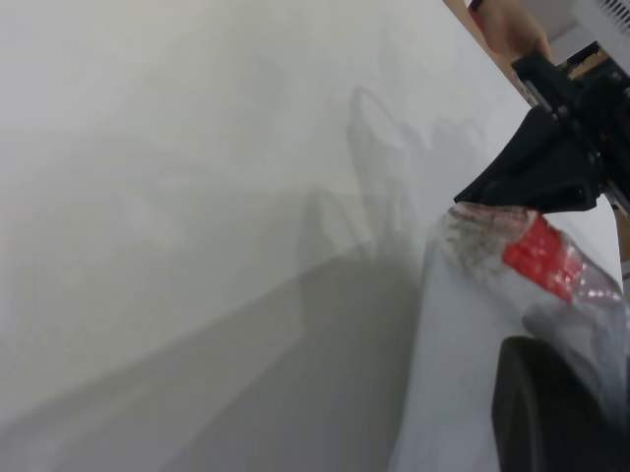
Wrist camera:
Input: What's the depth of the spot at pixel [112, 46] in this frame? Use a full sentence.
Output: The spot at pixel [112, 46] appears at a camera distance of 267 mm.
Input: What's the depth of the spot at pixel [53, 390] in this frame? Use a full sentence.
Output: The spot at pixel [53, 390] appears at a camera distance of 192 mm.
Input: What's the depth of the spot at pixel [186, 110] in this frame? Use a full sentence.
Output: The spot at pixel [186, 110] appears at a camera distance of 278 mm.
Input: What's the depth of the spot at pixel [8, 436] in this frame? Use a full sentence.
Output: The spot at pixel [8, 436] appears at a camera distance of 178 mm.
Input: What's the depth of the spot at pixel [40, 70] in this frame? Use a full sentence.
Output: The spot at pixel [40, 70] appears at a camera distance of 238 mm.
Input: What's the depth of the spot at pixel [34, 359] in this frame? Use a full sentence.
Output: The spot at pixel [34, 359] appears at a camera distance of 191 mm.
